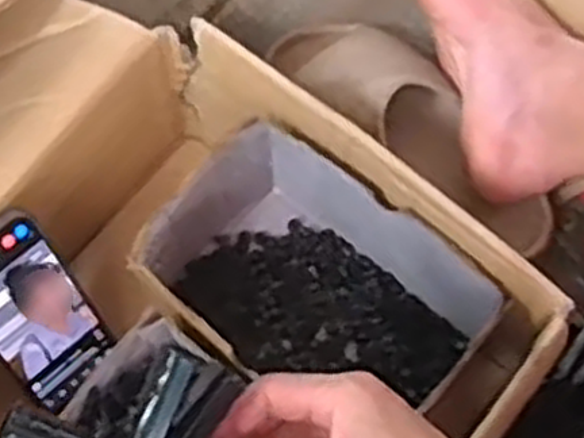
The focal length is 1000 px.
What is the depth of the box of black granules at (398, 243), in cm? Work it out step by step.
Edge pixels: (185, 184), (445, 387)
True size ≈ 22.2 cm
Apparent size = √((445 - 185)² + (387 - 184)²) = 330 px
Distance = focal length · true size / apparent size = 1000 · 22.2 / 330 = 67.3 cm
